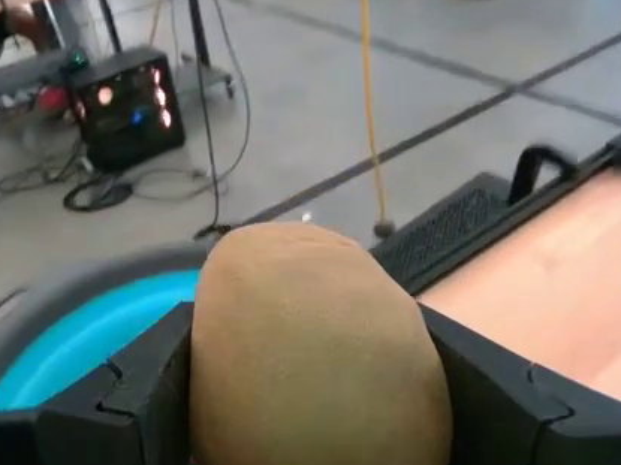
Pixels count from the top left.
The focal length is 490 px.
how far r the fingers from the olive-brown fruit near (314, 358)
Approximately 0.034 m.
